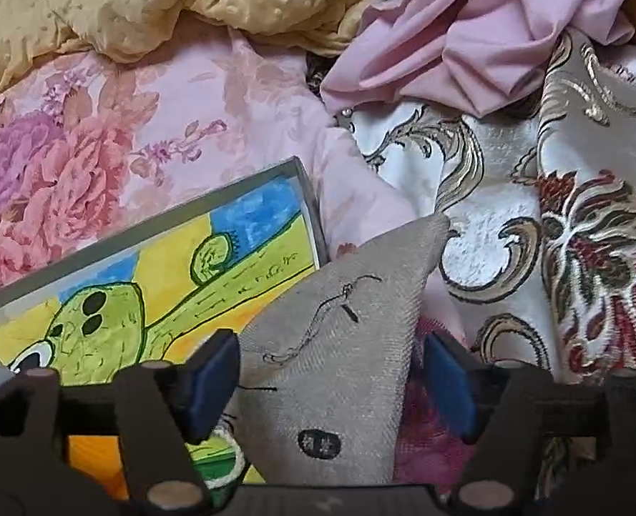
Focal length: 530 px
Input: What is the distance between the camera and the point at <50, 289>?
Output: 0.417 m
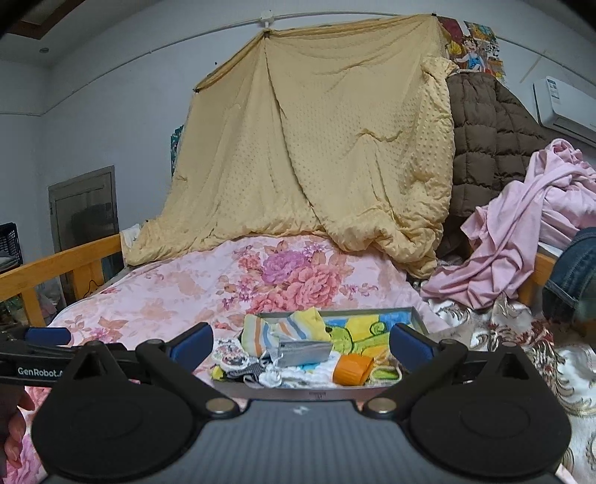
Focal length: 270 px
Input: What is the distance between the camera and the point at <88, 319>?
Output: 0.417 m
